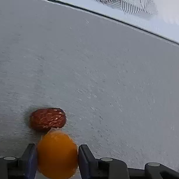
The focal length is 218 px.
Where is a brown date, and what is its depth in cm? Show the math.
Location: (48, 118)
Endpoints: (28, 122), (66, 118)
Span in the image = sqrt((66 - 28)**2 + (122 - 118)**2) = 38 px
Physical span ~ 3.5 cm
Distance = focal length * physical span / span in the image = 218 * 3.5 / 38 = 20.1 cm
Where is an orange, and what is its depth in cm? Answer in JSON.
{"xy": [56, 155], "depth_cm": 14.1}
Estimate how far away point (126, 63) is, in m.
0.262
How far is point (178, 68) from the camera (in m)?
0.285
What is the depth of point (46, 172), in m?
0.143
